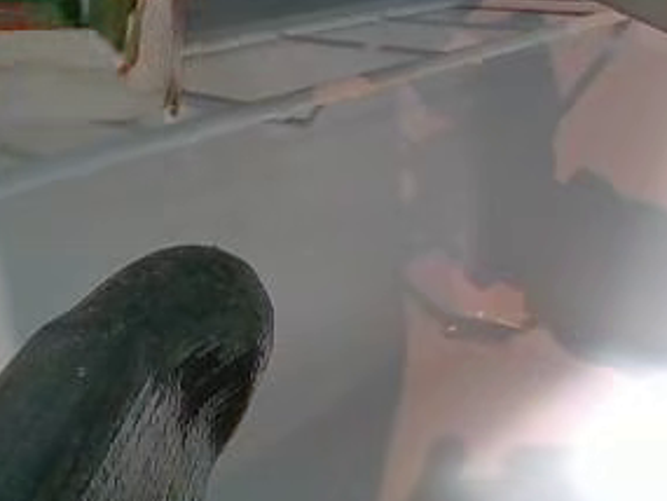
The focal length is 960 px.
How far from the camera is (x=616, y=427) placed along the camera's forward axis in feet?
1.377

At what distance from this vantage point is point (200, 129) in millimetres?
248

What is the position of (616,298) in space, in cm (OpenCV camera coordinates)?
(13.9, 2.4, 45.5)

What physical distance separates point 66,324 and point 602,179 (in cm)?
39.3

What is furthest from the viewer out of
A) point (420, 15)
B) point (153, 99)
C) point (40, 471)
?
point (420, 15)

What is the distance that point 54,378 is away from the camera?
0.234 feet

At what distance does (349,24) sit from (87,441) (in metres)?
0.348

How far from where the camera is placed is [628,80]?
41.5cm

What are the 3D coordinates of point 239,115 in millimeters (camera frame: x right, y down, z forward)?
(-24, -36, 257)

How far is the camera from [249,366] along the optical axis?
9.8 cm

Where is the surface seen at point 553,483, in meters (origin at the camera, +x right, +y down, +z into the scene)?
(0.091, 0.097, 0.388)

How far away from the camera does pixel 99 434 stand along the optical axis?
6.7 cm

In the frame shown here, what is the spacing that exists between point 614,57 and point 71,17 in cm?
26.8

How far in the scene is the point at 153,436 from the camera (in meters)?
0.076

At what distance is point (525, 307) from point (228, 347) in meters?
0.414

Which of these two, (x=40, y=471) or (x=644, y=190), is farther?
(x=644, y=190)

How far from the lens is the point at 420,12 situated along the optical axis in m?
0.421

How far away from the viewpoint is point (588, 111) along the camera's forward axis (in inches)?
17.07

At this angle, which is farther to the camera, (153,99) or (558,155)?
(558,155)

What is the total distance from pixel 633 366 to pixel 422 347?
10.4 centimetres

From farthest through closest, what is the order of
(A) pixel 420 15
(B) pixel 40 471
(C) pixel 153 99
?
(A) pixel 420 15, (C) pixel 153 99, (B) pixel 40 471

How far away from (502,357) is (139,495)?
1.362 feet
